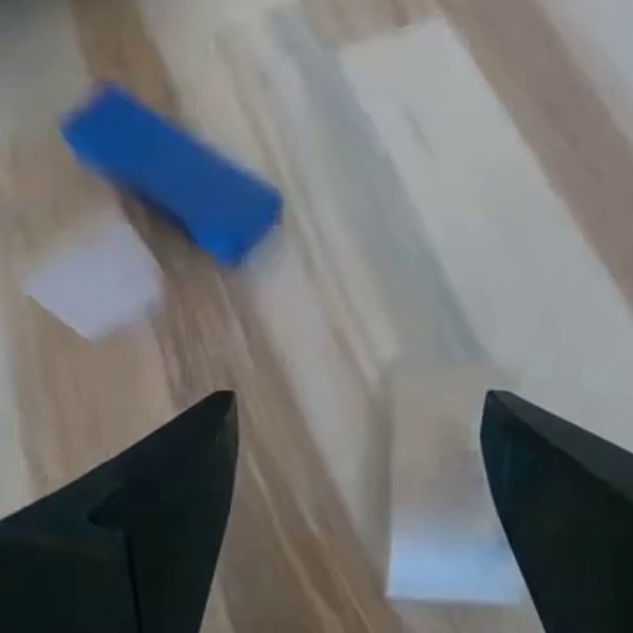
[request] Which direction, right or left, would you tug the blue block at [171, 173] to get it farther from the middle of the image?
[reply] Left.
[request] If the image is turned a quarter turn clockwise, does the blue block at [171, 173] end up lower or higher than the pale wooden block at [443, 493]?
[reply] Higher.
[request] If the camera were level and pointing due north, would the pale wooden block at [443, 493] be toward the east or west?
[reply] East.
